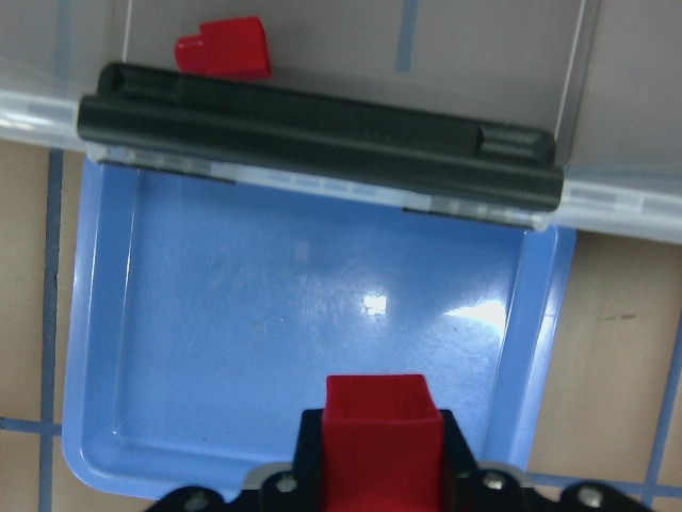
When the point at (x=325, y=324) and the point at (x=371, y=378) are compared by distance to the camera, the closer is the point at (x=371, y=378).
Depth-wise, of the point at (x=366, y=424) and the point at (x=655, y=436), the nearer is the point at (x=366, y=424).
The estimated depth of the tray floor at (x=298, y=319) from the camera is thirty-six centimetres.
